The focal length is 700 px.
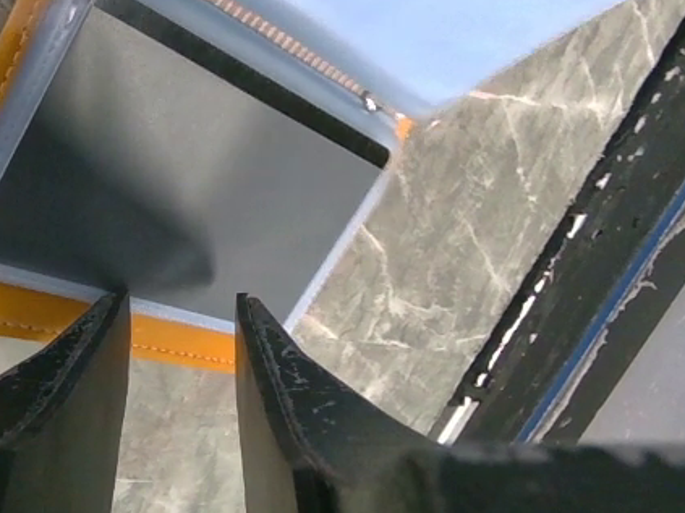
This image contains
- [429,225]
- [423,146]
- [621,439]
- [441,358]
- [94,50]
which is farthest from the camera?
[621,439]

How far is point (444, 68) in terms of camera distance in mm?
160

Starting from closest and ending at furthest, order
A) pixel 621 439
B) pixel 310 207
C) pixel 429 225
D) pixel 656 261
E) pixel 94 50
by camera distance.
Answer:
1. pixel 94 50
2. pixel 310 207
3. pixel 429 225
4. pixel 656 261
5. pixel 621 439

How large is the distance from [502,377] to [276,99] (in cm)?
19.5

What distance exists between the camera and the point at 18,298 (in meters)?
0.131

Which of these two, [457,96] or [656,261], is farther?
[656,261]

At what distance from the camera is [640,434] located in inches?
17.44

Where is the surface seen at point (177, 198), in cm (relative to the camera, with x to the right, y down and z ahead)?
(-3.3, -1.2, 13.8)

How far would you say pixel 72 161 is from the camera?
0.395 feet

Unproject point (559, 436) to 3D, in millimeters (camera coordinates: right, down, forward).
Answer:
(100, 85, 360)

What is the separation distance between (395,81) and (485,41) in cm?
2.2

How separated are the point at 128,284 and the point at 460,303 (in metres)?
0.139

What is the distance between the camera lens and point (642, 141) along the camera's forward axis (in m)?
0.274

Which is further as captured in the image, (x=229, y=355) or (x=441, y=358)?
(x=441, y=358)

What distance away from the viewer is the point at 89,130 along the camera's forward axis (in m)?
0.119

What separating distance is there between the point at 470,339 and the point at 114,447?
6.69 inches

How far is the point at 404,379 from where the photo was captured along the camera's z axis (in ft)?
0.836

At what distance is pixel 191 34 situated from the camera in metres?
0.122

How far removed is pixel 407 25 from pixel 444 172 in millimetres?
70

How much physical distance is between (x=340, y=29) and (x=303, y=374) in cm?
7.3

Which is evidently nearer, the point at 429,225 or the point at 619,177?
the point at 429,225

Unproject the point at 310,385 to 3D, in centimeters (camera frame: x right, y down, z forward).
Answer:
(-0.5, 1.7, 9.5)

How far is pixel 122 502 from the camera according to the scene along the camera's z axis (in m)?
0.193
